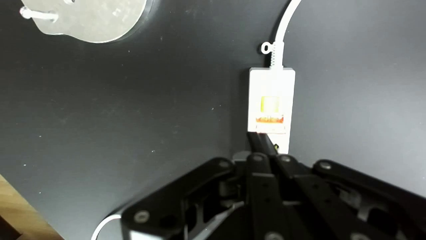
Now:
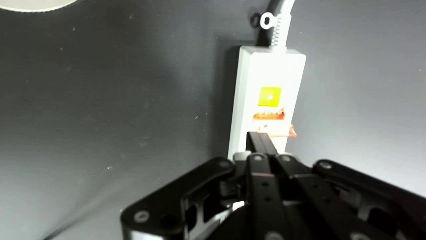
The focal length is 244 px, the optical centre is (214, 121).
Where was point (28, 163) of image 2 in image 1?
[103, 145]
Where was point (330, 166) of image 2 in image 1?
on the gripper
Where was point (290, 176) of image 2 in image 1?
on the gripper
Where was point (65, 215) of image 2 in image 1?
[126, 189]
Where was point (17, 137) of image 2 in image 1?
[97, 127]
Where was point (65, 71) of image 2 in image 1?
[124, 79]
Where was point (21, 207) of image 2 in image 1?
[99, 180]
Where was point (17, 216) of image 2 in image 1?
[97, 187]
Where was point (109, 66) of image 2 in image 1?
[149, 73]
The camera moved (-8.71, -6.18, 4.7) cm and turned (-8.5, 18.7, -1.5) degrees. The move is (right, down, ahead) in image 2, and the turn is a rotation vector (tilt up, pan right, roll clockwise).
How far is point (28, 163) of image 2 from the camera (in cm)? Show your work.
Same point in image 1: (103, 145)
Lens distortion: small
With the camera's turn undone = (103, 145) rotated by (8.5, -18.7, 1.5) degrees = (-15, 105)
Disparity in y = 105 − 163 = -58 px
Pixels from centre = 105 − 121 = -16 px
Depth = (focal length × move down − pixels from centre × move ahead) / disparity = (244 × (-6.18) − (-16) × 4.7) / (-58) = (-1507.92 − (-75.2)) / (-58) = -1432.72 / (-58) = 24.7 cm
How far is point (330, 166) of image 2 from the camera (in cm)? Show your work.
Same point in image 1: it moves with the camera, so can't triangulate
Depth ≈ 12.0 cm
